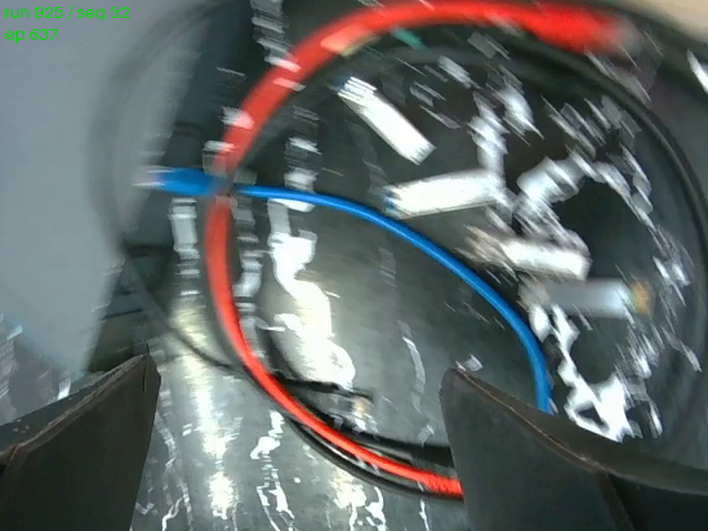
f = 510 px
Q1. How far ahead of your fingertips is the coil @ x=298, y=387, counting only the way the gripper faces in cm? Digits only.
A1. 8.7

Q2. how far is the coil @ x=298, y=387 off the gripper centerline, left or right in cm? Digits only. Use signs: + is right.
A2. 0.1

